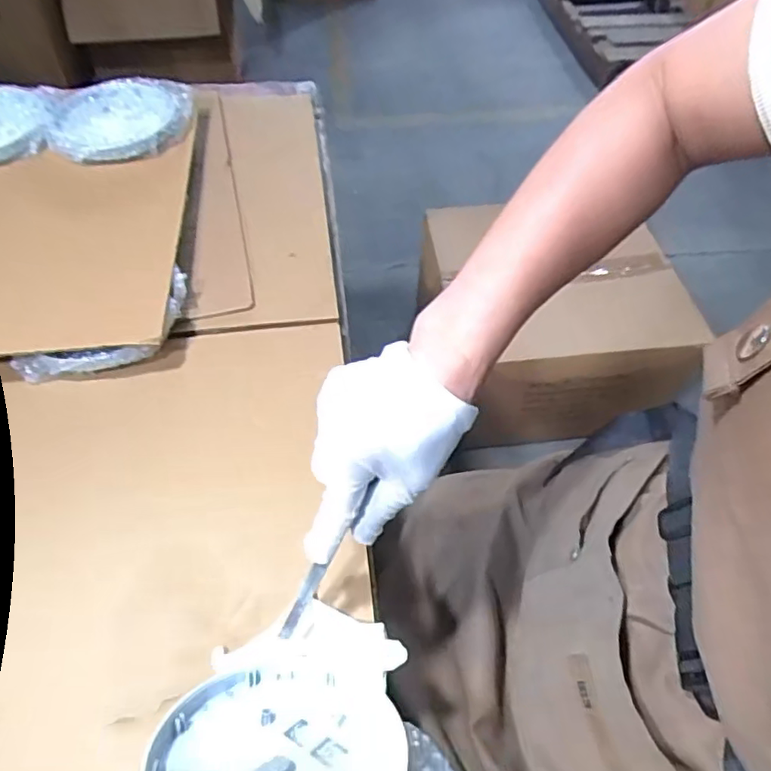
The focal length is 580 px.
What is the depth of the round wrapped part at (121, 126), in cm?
68.0
